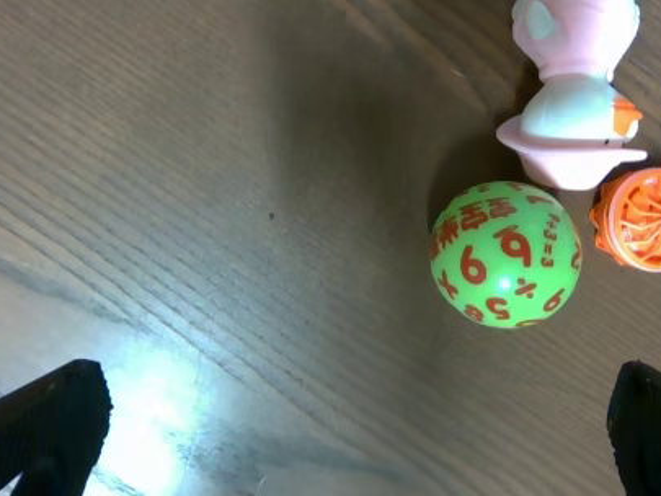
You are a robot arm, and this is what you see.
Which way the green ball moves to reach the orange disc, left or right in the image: right.
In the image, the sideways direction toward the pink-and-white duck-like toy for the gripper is right.
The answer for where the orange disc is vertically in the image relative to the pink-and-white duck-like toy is down.
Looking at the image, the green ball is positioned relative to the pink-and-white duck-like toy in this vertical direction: down.
